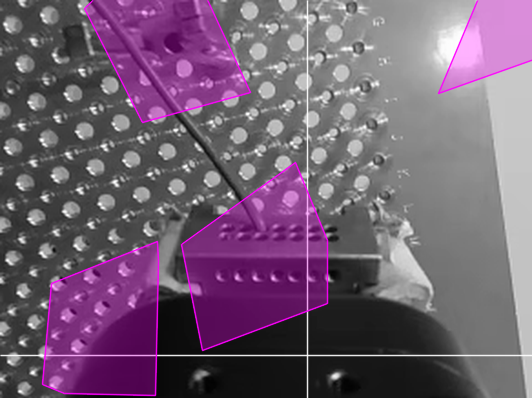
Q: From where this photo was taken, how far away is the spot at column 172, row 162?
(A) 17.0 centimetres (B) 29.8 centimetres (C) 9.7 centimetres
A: (B) 29.8 centimetres
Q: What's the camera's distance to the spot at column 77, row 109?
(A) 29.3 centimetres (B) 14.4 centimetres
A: (A) 29.3 centimetres
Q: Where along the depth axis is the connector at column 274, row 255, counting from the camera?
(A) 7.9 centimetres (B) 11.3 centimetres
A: (B) 11.3 centimetres
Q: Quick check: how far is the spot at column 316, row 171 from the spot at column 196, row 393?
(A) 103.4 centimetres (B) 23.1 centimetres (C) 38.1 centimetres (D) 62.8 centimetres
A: (B) 23.1 centimetres
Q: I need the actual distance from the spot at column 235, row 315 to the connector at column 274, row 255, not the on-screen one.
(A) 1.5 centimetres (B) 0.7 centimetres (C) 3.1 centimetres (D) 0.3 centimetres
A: (C) 3.1 centimetres
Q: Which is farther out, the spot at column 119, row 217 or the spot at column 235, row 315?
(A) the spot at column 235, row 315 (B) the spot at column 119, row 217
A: (B) the spot at column 119, row 217
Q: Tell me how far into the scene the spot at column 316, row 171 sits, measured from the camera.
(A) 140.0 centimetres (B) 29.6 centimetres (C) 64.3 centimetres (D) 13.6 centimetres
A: (B) 29.6 centimetres
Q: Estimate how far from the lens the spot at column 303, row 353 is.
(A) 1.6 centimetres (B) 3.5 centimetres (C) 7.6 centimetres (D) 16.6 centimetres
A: (C) 7.6 centimetres
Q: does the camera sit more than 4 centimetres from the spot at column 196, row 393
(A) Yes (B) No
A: (A) Yes
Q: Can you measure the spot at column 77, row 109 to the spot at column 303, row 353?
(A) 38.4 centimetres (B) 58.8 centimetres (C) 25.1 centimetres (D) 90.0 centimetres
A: (C) 25.1 centimetres
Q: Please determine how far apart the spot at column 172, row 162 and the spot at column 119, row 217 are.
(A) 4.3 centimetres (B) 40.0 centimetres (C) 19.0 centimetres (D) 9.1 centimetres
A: (A) 4.3 centimetres
